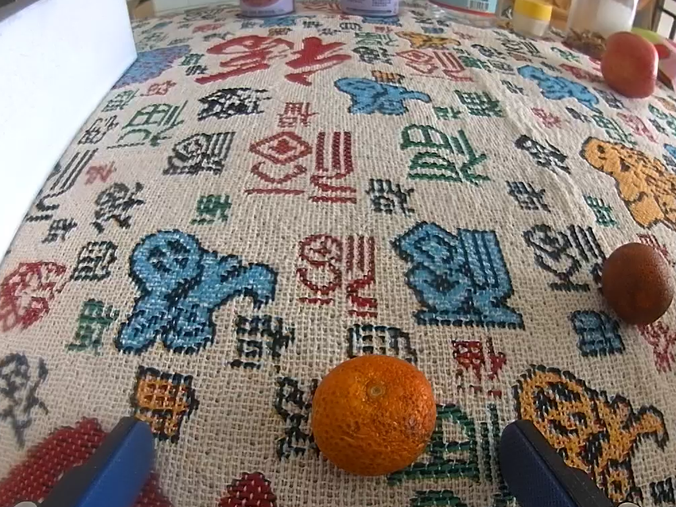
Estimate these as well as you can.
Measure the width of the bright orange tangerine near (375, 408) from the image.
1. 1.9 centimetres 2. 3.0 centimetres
2.
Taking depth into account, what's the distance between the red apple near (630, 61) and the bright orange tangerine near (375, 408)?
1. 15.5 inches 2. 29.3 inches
1.
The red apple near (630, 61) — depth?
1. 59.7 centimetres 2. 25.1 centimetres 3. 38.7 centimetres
2.
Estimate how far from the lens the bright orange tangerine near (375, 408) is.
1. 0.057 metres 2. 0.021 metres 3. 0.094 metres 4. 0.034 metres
3.
